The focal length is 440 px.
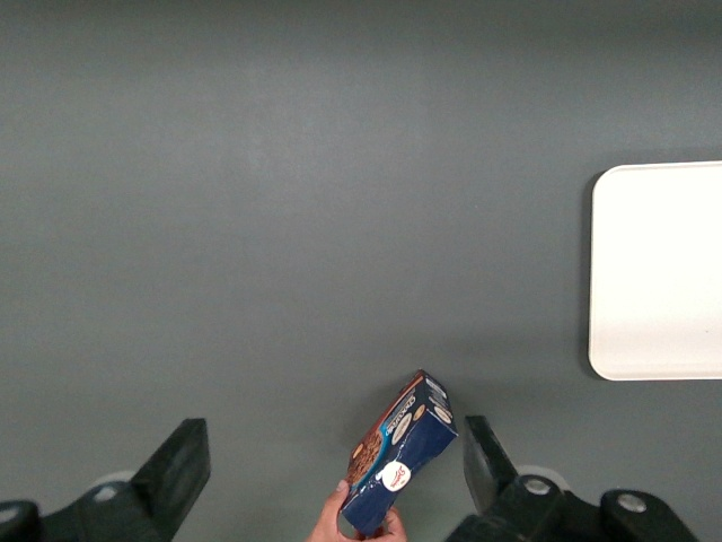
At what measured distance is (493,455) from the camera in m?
0.118

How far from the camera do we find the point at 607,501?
0.095m

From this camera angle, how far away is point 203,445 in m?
0.147

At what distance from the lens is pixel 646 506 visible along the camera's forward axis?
9.1 centimetres

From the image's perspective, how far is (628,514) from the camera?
9.0 cm

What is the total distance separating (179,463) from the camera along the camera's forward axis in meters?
0.129

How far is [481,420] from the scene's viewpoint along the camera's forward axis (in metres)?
0.141

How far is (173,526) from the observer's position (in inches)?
4.83

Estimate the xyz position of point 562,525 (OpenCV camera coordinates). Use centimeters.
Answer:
(4.4, 5.5, 9.6)

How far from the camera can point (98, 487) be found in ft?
0.349

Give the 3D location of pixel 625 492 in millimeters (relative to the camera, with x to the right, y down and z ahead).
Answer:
(58, 48, 96)
